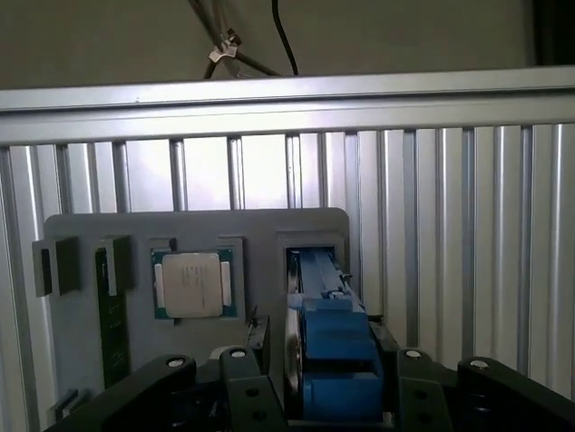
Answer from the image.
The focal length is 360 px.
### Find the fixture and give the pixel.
x=262, y=226

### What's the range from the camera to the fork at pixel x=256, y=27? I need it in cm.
I can't answer that: there isn't a fork in the photo.

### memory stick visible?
Yes.

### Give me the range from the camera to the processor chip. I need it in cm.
22.6 cm.

